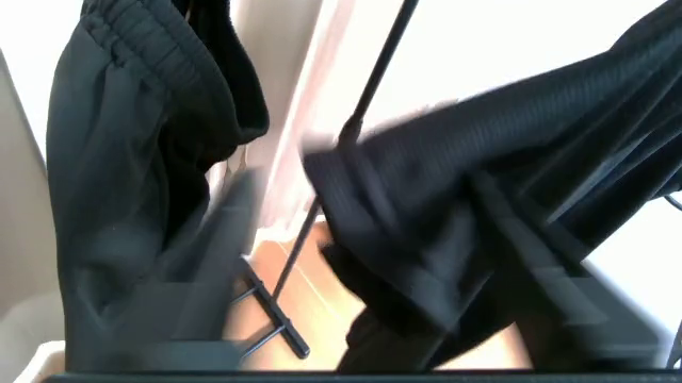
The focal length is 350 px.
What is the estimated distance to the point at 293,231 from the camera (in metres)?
1.37

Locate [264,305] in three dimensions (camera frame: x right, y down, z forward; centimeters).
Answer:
(-24.7, 38.6, 116.1)

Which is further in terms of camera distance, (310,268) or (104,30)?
(310,268)

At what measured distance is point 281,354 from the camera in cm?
107.8

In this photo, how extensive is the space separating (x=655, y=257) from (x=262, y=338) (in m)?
1.31

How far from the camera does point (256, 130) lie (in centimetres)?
29.5

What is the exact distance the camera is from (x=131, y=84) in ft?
0.55

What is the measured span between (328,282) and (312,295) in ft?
0.28

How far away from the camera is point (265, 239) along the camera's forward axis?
1337 millimetres

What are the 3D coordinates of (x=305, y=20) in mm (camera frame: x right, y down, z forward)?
(-59, -308, 620)

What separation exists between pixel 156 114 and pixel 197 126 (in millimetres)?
39

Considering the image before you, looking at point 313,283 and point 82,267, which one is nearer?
point 82,267

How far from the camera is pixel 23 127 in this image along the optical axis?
16.47 inches

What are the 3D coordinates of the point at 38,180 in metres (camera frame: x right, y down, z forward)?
(-0.411, -0.015, 0.470)

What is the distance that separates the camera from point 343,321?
121.5 centimetres

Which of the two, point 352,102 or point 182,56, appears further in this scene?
point 352,102

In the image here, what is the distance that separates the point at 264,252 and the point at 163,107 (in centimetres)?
116.0

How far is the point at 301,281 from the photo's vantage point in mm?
1270

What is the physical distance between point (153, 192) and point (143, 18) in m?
0.09

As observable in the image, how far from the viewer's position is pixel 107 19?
0.540 ft

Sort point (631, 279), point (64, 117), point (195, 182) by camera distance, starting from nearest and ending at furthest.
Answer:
point (64, 117), point (195, 182), point (631, 279)

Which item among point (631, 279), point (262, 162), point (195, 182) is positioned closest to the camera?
point (195, 182)
